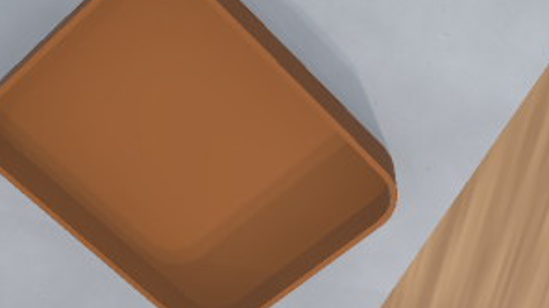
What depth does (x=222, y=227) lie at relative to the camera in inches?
17.55

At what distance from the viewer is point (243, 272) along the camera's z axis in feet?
1.497

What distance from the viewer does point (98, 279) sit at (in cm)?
46.6

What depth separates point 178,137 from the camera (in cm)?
42.6

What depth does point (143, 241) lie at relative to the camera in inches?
17.75

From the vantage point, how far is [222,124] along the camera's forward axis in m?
0.422

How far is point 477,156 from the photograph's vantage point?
1.400 ft
